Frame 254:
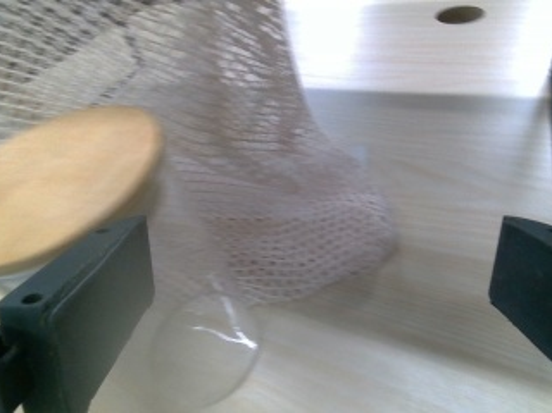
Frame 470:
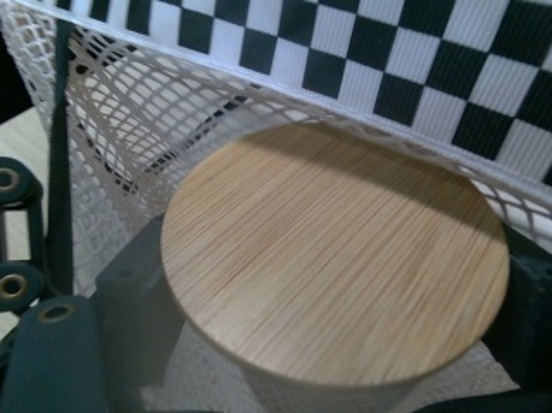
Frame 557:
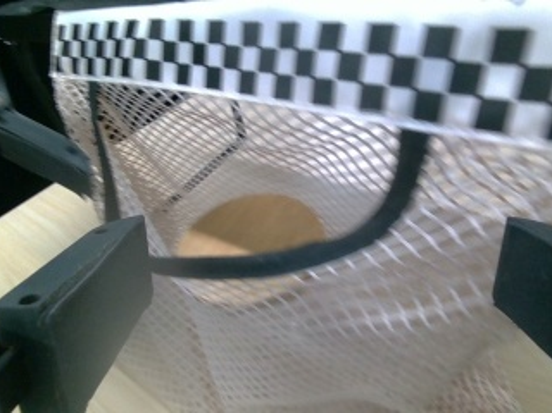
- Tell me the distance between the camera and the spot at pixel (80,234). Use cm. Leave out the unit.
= 41.5
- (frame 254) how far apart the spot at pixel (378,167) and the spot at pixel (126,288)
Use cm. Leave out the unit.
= 22.4
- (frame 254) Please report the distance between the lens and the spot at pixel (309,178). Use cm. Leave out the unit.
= 25.7
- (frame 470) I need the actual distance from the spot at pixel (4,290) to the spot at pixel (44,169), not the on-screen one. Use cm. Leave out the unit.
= 32.8
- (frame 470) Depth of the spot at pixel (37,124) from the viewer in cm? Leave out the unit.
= 40.4
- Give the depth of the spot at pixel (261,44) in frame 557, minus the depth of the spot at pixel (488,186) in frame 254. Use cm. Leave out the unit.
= -10.6
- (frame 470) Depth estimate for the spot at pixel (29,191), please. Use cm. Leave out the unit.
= 8.6
